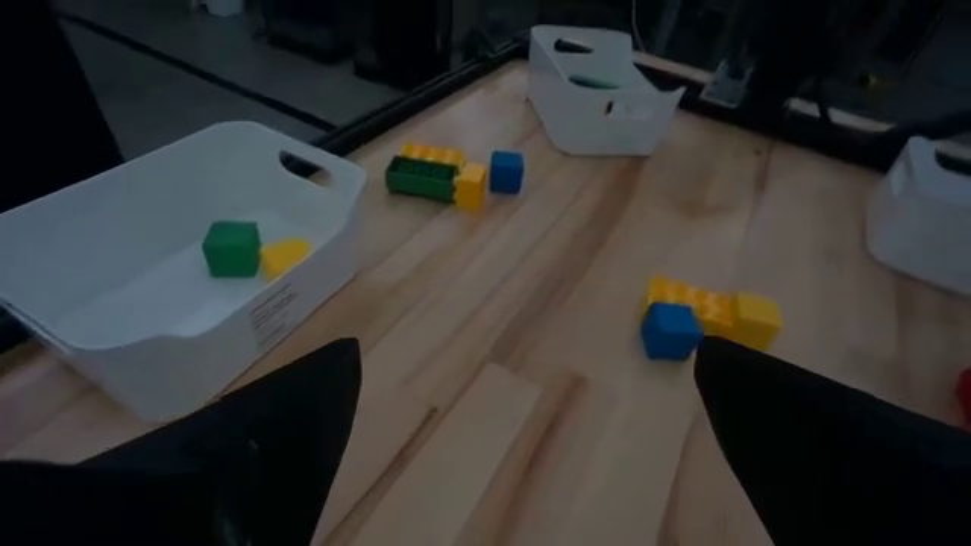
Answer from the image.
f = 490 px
If the yellow block at (281, 255) were packed so it is in the same image column as the blue cube at (672, 334), would that mean pushing it left?
no

Starting a slow upward pan at the bottom of the picture, which would a viewer see before the other: the blue cube at (672, 334) or the green block at (231, 244)?
the blue cube

Which of the two gets the larger horizontal pixel coordinate, the yellow block at (281, 255) or the blue cube at (672, 334)?
the blue cube

Is the green block at (231, 244) closest to the left or right edge of the photo?
left

